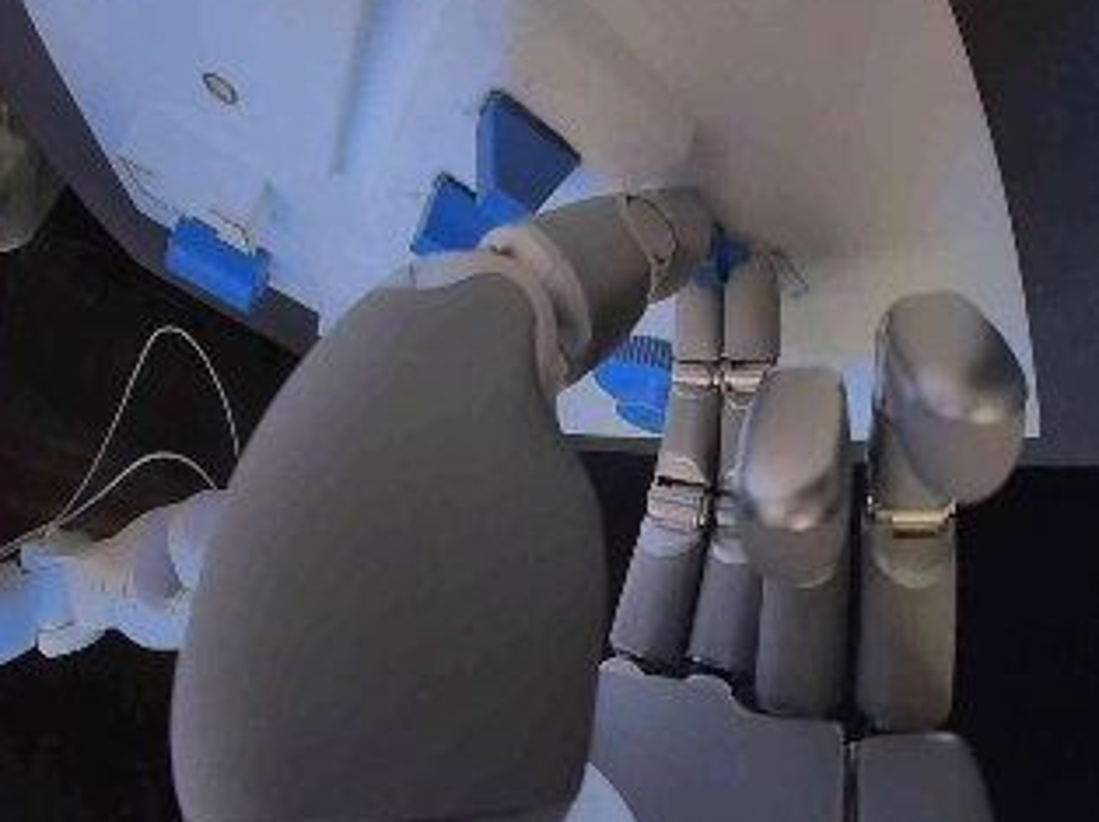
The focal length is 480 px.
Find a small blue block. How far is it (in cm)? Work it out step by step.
Position in the image: (516, 159)
Opposite edges: (479, 194), (540, 122)
Apparent size = √((540 - 479)² + (194 - 122)²) = 94 px
Physical size ≈ 1.8 cm
Distance from the camera = focal length · physical size / apparent size = 480 · 1.8 / 94 = 9.2 cm
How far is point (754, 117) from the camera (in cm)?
8.7
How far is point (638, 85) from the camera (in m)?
0.084
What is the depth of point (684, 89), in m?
0.087
